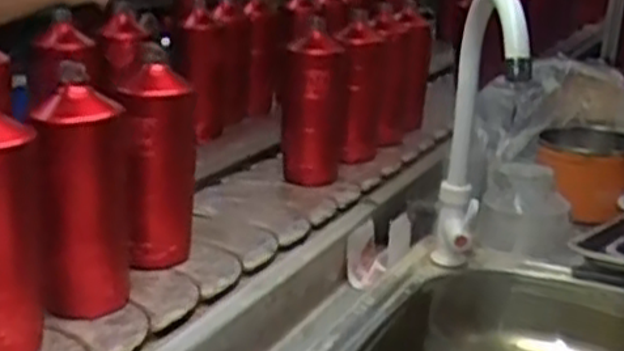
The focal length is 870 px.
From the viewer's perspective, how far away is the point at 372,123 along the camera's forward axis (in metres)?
1.32

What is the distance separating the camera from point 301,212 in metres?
1.03

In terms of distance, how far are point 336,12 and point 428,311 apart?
3.031 ft

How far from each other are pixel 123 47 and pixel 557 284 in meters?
0.64

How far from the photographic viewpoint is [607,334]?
955 mm

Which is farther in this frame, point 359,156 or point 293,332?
point 359,156

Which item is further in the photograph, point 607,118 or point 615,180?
point 607,118

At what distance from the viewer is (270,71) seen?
1.51 meters

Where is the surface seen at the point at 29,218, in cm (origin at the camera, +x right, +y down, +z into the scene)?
(-22.5, 3.4, 69.3)

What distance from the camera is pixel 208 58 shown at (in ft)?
4.20

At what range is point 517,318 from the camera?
0.97m

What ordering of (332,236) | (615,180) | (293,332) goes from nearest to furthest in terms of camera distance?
(293,332)
(332,236)
(615,180)

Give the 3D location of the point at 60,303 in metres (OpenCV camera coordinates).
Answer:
(-0.213, 0.108, 0.739)

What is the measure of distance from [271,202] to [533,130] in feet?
1.27

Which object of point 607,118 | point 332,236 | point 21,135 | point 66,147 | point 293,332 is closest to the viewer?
point 21,135

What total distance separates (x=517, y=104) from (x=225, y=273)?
1.690 ft

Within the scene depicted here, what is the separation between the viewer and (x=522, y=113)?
3.838 feet

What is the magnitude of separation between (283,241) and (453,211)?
0.19 metres

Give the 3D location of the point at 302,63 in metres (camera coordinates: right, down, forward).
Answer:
(-0.012, -0.143, 1.107)

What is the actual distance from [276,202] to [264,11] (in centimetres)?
55.0

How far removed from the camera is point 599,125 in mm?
1231

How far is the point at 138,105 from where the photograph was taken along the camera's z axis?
0.80 m

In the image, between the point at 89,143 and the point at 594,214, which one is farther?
the point at 594,214
